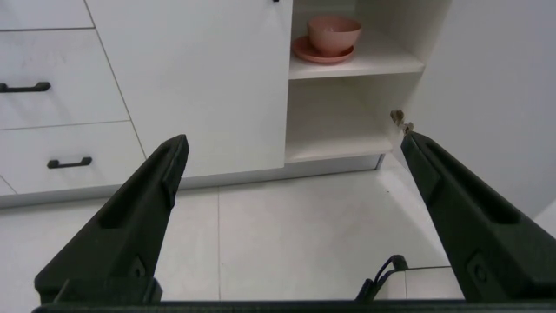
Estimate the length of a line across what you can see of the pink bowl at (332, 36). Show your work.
Real size: about 12.7 cm
Endpoints: (308, 36), (359, 36)
Size in pixels = 359 - 308 = 51 px
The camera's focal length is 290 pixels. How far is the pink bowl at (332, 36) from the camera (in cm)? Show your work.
Depth = focal length * real size / size in pixels = 290 * 12.7 / 51 = 72.2 cm
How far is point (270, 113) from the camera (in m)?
0.735
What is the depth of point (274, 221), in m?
0.841
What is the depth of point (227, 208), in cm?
87.0
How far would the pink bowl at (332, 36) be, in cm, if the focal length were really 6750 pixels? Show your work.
Depth = focal length * real size / size in pixels = 6750 * 12.7 / 51 = 1680.9 cm
